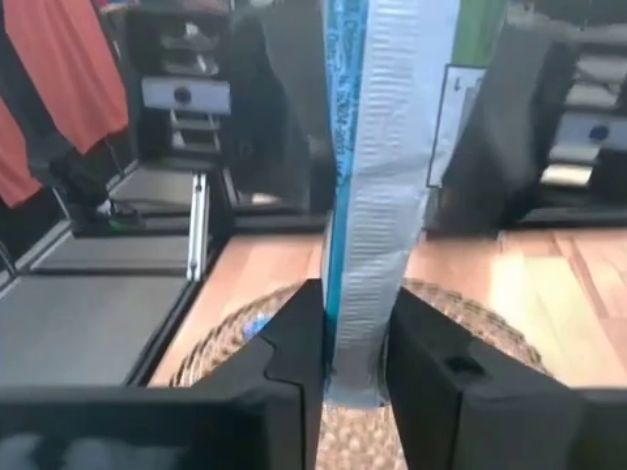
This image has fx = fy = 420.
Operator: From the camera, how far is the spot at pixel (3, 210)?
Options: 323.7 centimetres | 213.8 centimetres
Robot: 213.8 centimetres
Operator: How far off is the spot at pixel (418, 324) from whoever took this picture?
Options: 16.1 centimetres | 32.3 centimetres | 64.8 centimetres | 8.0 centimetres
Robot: 8.0 centimetres
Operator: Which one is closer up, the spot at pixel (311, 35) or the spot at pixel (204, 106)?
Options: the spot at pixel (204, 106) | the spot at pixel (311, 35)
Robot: the spot at pixel (311, 35)
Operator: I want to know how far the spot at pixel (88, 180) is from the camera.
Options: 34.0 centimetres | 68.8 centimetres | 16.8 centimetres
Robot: 68.8 centimetres
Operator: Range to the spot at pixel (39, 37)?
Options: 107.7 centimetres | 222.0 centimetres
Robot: 222.0 centimetres
